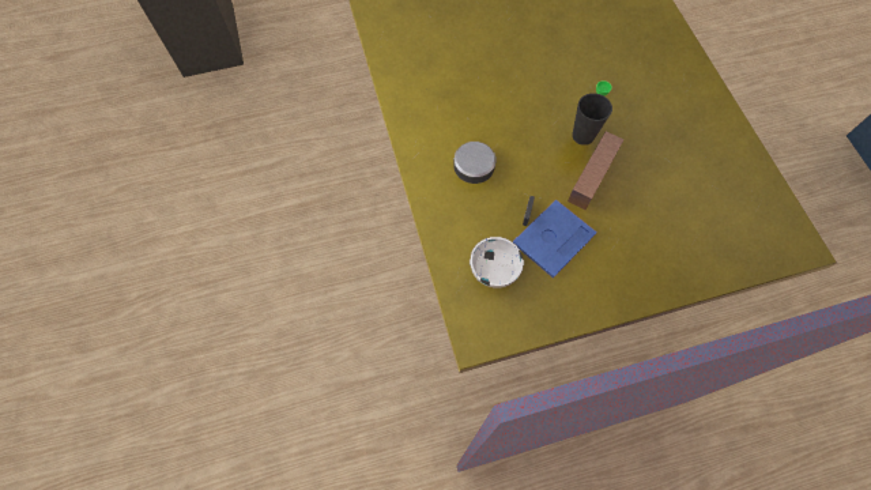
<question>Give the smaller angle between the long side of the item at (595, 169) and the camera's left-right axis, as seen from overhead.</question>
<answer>59°.</answer>
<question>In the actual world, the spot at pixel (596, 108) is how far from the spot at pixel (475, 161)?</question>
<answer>10.8 inches.</answer>
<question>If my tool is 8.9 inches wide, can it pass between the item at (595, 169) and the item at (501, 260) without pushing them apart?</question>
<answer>No.</answer>
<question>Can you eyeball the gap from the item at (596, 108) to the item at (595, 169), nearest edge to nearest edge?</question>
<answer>0.4 inches.</answer>
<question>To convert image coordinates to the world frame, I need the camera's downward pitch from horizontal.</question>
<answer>66°.</answer>
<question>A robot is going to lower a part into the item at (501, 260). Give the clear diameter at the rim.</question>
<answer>3.6 inches.</answer>
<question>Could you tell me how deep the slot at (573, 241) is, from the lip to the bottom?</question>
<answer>0.2 inches.</answer>
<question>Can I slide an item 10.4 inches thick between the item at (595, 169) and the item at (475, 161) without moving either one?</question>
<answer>No.</answer>
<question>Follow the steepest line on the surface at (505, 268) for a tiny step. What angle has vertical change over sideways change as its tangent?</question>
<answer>1°.</answer>
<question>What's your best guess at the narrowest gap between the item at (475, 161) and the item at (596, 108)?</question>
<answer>7.0 inches.</answer>
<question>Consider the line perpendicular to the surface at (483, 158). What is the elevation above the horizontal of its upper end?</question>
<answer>90°.</answer>
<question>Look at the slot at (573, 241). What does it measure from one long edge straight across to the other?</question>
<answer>0.8 inches.</answer>
